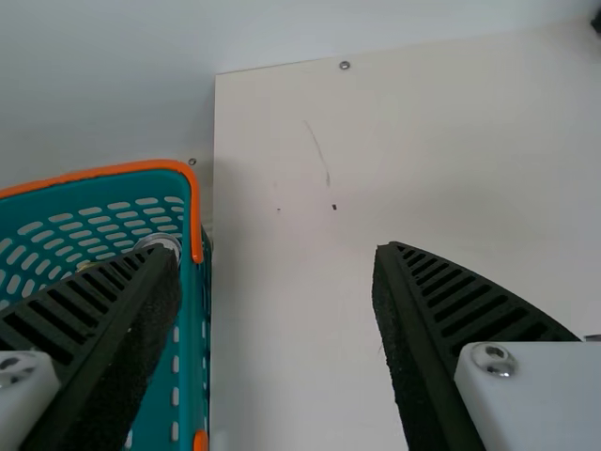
- the spot at pixel x=269, y=17 z distance from camera: 16.6 inches.
- the basket located at x=194, y=329 z distance from camera: 11.2 inches.
- the spot at pixel x=339, y=323 z distance from camera: 12.8 inches.
